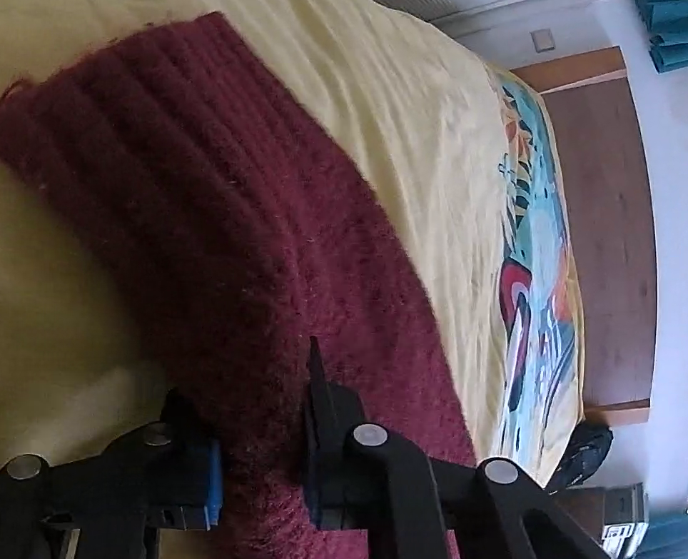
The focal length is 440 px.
Which object has the greater depth, pixel (378, 528) or pixel (545, 145)?
Pixel (545, 145).

Please compute the straight-line distance between the sweater at (200, 211) and pixel (378, 528).
7.7 centimetres.

Find the distance between pixel (605, 406) and the camera.
173.5 centimetres.

Pixel (387, 496) vs the sweater at (200, 211), which is nearer the lens?
Pixel (387, 496).

From where this photo was taken, how far away is pixel (607, 120)?
138.2 centimetres.

What's the length of the vector from pixel (607, 120) to pixel (605, 406)?
123.1 centimetres.

